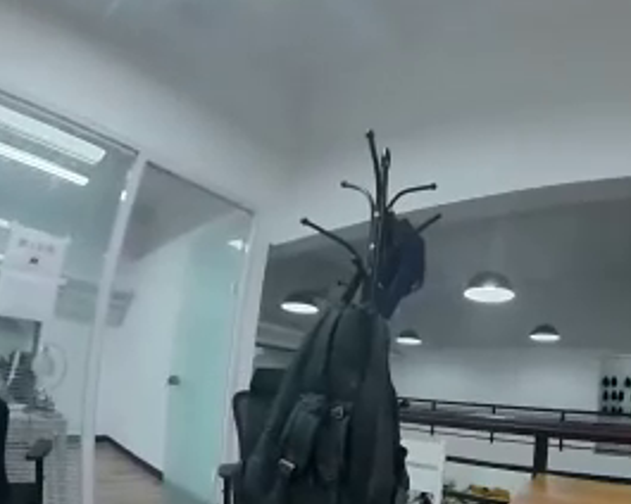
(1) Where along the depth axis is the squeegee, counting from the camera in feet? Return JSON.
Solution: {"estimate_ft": null}
